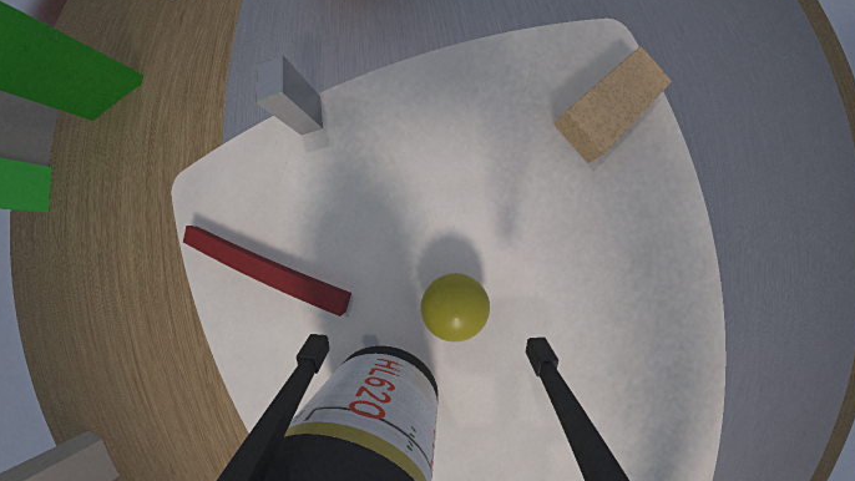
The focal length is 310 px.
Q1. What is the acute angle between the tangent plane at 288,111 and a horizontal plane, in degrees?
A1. 90°

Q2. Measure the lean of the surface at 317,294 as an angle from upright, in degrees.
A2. 90°

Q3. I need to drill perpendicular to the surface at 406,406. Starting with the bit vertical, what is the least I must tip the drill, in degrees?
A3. 90°

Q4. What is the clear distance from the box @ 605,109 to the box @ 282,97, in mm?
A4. 151 mm

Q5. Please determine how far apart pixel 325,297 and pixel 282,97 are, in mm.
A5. 116 mm

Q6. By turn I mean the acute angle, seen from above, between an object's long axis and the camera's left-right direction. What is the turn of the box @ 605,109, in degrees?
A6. 41°

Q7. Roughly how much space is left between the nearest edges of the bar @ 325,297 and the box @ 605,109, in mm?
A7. 167 mm

